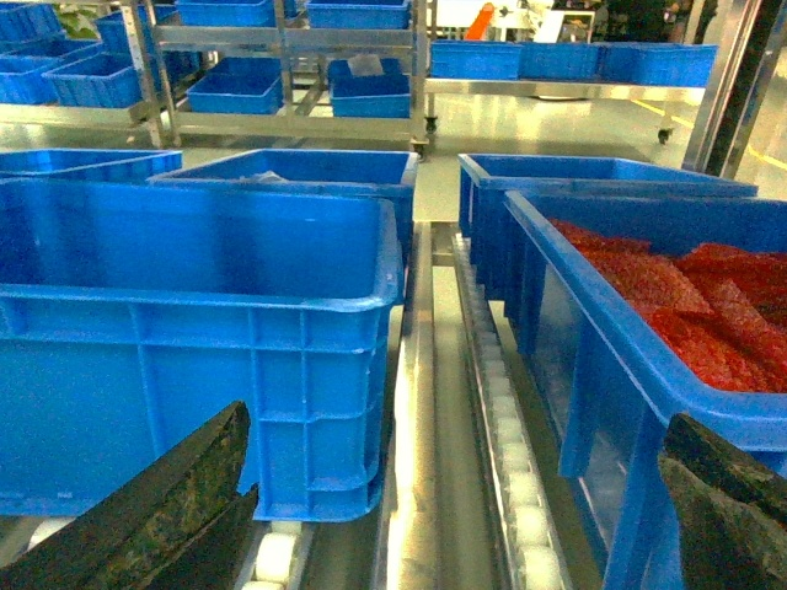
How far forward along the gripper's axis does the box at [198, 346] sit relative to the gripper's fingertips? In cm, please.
14.6 cm along the approach axis.
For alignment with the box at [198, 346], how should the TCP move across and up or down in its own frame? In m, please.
It's 0.124 m to the left and 0.086 m down.
